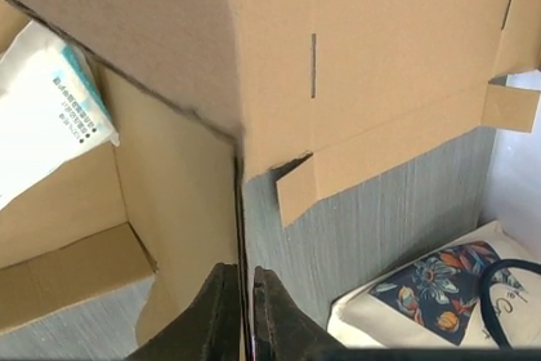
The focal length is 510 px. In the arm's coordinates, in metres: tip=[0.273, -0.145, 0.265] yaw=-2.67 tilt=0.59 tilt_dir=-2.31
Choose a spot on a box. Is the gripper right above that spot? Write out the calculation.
Box: at (351, 56)
Spot straight below the gripper: (41, 44)
Offset right in the image ~ 0.263 m
Offset up in the image ~ -0.063 m
Image right, in the arm's axes = (cos(yaw), sin(yaw)) = (cos(-2.67), sin(-2.67)) = (-0.891, -0.454)
Image up, in the arm's axes = (-sin(yaw), cos(yaw)) = (0.454, -0.891)
Move = offset right * image right + offset up * image up = 0.263 * (-0.891, -0.454) + (-0.063) * (0.454, -0.891) = (-0.263, -0.063) m
Target = tip + move = (0.273, -0.145) + (-0.263, -0.063) = (0.010, -0.208) m
Length of the move = sqrt((-0.263)**2 + (-0.063)**2) = 0.270 m
Lined up (within 0.02 m)? 0.270 >= 0.02, so no
